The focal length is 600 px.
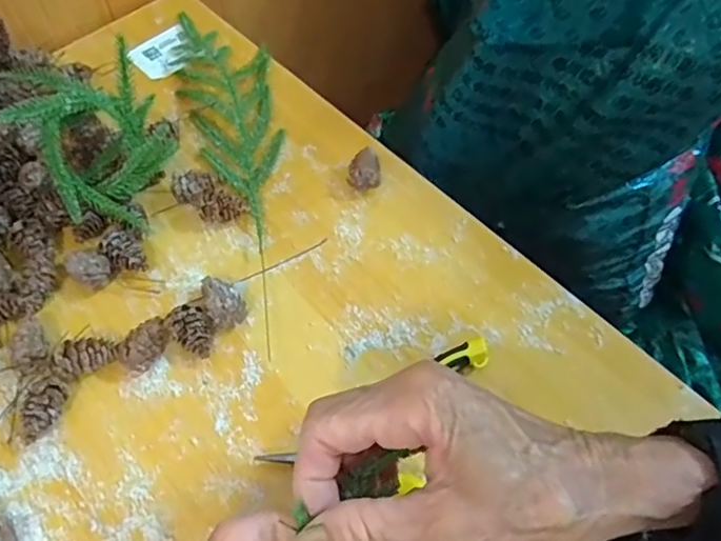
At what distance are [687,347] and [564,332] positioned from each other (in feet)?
1.299

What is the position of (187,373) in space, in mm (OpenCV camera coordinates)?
(-105, 62, 358)

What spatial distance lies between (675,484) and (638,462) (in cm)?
1.3

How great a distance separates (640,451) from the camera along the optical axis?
0.223 m

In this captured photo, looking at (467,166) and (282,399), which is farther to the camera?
(467,166)

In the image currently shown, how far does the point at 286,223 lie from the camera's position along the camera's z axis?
0.418 meters

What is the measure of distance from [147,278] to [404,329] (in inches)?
6.74

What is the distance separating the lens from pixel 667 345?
27.51 inches

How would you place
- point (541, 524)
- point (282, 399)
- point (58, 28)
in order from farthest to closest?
point (58, 28) > point (282, 399) > point (541, 524)

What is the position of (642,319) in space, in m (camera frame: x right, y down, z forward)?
(0.334, 0.058, 0.732)

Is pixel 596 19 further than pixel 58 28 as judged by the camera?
No

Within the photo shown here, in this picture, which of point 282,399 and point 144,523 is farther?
point 282,399

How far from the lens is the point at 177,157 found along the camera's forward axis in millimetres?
445

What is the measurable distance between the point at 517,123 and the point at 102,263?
388 millimetres

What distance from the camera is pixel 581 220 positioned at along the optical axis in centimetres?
61.5

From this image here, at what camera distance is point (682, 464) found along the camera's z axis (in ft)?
0.717

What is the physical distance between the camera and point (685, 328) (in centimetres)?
70.5

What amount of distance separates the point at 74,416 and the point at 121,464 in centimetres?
4.3

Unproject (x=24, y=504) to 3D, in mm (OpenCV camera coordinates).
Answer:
(-182, 127, 316)

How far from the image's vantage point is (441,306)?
0.386 meters

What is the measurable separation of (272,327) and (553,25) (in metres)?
0.314

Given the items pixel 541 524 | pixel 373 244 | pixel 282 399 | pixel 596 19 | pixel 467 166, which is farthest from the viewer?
pixel 467 166

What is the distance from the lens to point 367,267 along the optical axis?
399 millimetres
